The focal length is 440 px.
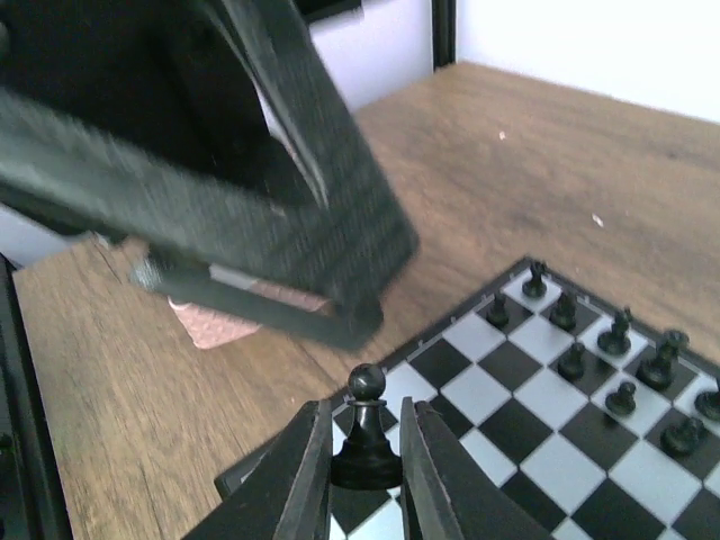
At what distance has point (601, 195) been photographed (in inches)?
16.88

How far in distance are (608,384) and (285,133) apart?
279 millimetres

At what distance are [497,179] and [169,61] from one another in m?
0.422

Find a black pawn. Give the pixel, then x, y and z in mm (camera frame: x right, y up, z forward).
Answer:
(362, 434), at (1, -34, 89)

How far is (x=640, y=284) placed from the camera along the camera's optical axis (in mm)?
344

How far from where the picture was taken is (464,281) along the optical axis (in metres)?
0.371

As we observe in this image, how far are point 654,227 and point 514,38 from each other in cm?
42.8

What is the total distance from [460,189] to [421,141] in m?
0.120

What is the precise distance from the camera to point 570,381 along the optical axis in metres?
0.275

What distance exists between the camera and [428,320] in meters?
0.348

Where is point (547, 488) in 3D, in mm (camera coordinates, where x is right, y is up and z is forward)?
(101, -117, 232)

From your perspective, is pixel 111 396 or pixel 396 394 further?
pixel 111 396

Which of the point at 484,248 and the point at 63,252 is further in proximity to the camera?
the point at 63,252

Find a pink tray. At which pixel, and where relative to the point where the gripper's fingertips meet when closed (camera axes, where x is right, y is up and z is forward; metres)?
[221, 327], offset (-0.111, -0.012, 0.255)

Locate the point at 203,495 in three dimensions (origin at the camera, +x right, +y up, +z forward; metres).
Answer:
(-0.097, -0.142, 0.273)

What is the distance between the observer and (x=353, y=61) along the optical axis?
0.689 m

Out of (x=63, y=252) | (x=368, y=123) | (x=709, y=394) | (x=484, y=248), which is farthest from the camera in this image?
(x=368, y=123)

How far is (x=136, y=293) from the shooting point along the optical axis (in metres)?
0.421

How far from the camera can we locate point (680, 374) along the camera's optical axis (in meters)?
0.268
